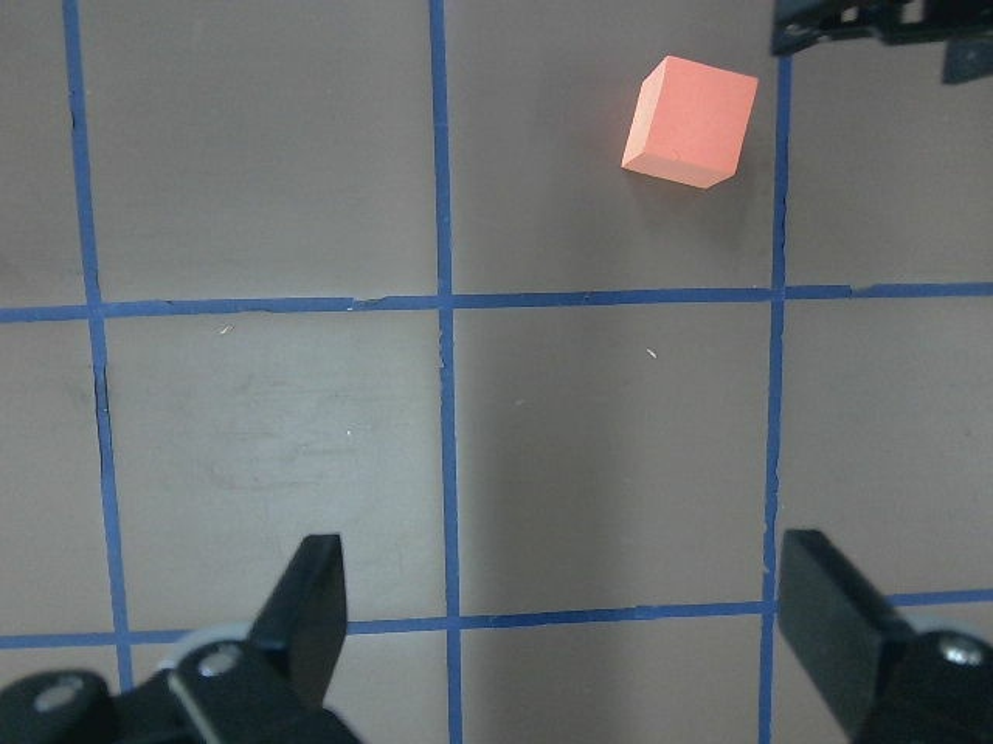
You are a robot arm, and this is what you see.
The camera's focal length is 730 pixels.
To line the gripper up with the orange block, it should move 94 mm right and 136 mm up.
